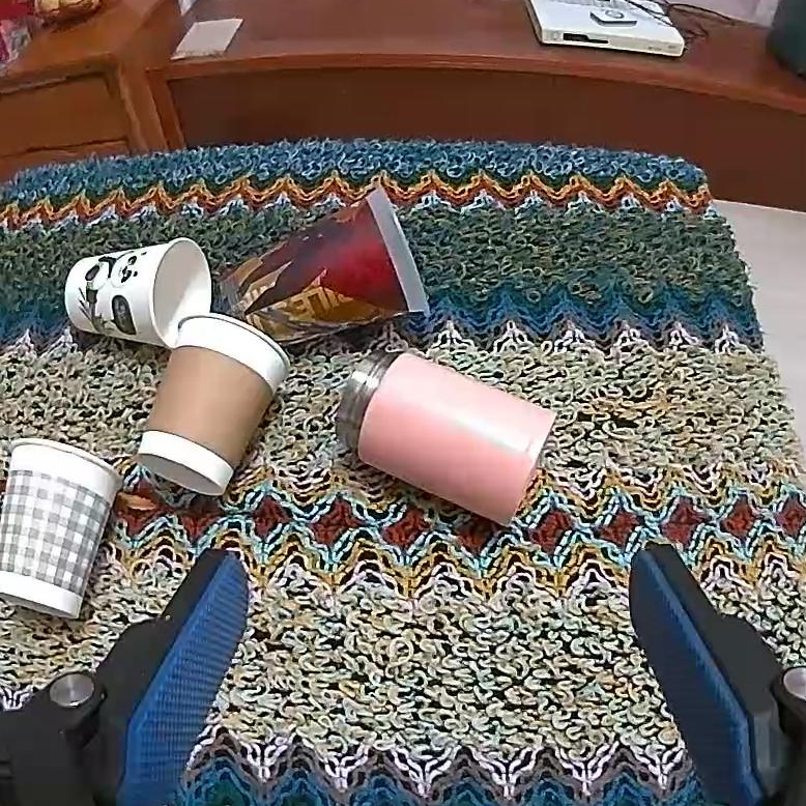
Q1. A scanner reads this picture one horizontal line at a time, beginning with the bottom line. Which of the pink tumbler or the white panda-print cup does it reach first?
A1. the pink tumbler

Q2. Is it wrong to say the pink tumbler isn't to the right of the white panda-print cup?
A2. yes

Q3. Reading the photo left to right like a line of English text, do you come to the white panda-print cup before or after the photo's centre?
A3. before

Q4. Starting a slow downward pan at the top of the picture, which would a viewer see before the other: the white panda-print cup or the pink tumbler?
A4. the white panda-print cup

